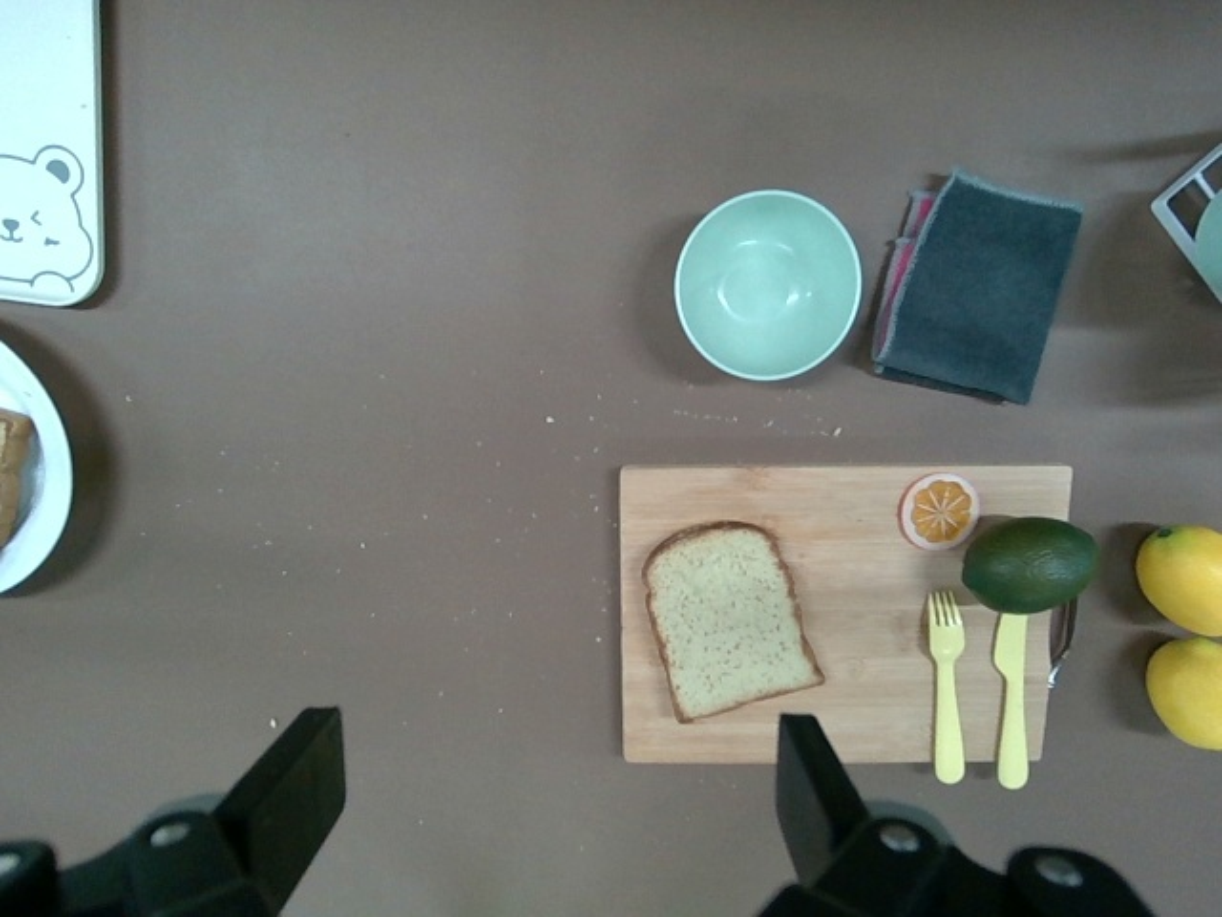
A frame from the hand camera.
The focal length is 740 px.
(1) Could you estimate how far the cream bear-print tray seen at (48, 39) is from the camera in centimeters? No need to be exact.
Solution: 51 cm
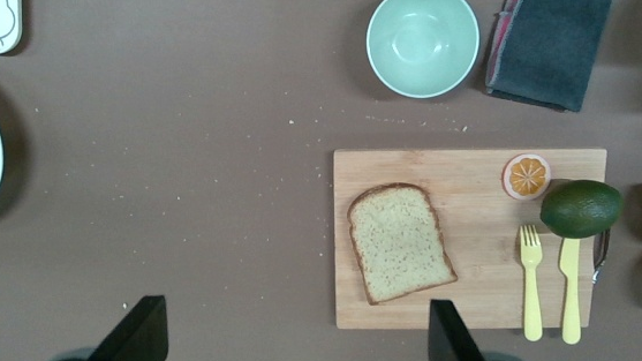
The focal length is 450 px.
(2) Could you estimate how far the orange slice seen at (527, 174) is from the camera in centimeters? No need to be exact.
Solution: 53 cm
